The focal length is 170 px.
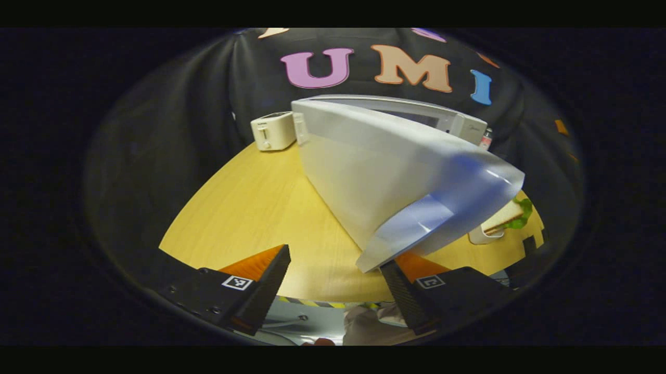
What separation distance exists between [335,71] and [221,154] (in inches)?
25.42

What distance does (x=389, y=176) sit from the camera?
0.372 feet

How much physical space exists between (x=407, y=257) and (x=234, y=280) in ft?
0.402

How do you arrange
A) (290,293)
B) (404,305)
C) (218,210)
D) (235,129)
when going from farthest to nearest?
(235,129)
(218,210)
(290,293)
(404,305)

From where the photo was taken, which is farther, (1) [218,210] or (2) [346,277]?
(1) [218,210]

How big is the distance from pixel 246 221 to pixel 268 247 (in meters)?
0.090

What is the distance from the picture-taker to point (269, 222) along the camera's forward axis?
0.302 metres

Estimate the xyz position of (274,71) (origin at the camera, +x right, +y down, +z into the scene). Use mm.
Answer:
(-253, -582, 507)

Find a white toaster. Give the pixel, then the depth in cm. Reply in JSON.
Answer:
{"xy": [273, 130], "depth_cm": 49.8}

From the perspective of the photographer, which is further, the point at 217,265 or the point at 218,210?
the point at 218,210

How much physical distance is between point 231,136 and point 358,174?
781mm

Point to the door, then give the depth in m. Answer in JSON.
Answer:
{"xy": [374, 171], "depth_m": 0.128}

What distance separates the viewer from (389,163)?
0.107 m

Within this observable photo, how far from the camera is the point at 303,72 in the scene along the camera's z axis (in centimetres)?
51.5

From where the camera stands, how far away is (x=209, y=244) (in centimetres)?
24.9

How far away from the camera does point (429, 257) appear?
0.752 feet

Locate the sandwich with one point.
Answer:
(507, 217)

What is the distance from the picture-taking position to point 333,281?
21.1cm

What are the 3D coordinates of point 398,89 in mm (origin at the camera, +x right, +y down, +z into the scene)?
(270, -477, 527)

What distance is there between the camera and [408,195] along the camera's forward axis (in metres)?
0.102
